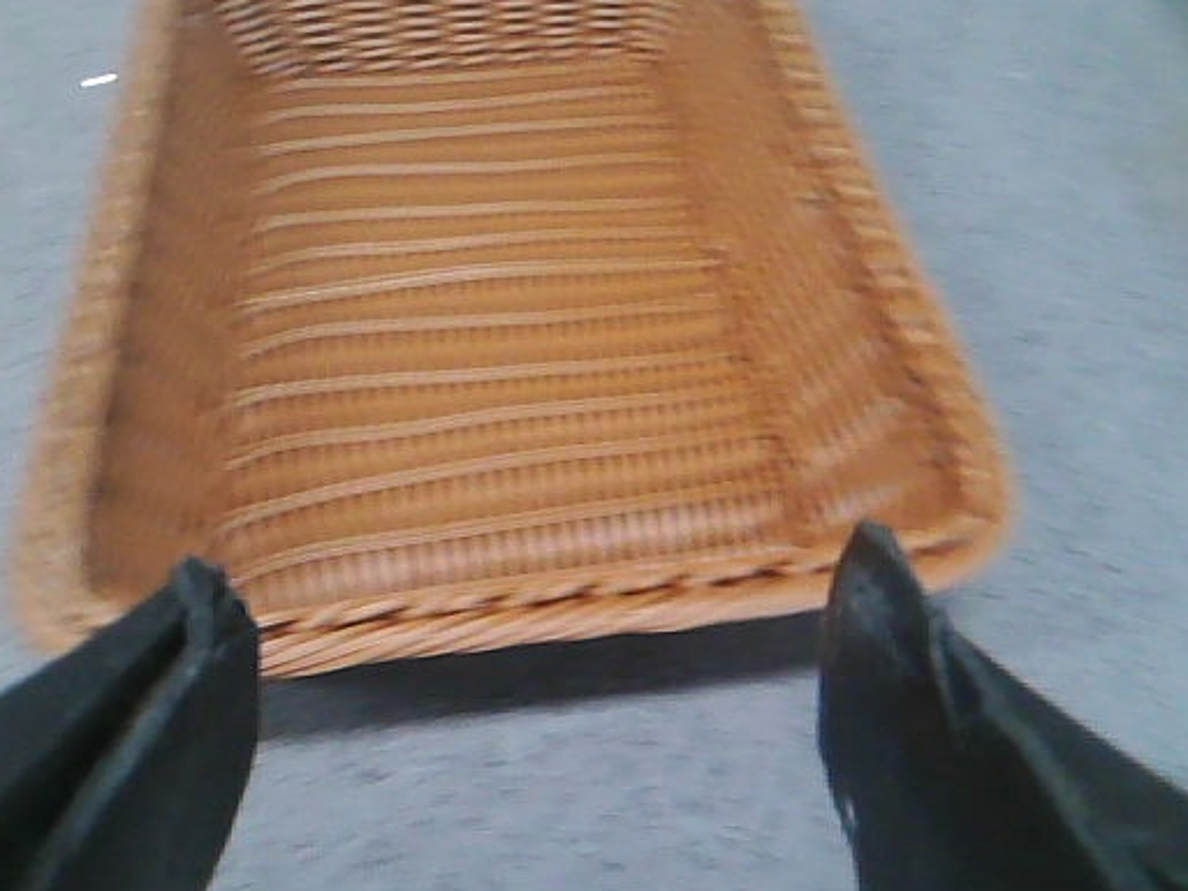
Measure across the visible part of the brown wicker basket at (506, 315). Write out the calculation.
Real span ≈ 23.9 cm
Edge pixels: (76, 309), (905, 249)
Span in the image = √((905 − 76)² + (309 − 249)²) = 831 px
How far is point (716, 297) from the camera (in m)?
0.404
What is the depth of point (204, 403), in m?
0.351
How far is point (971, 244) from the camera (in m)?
0.448
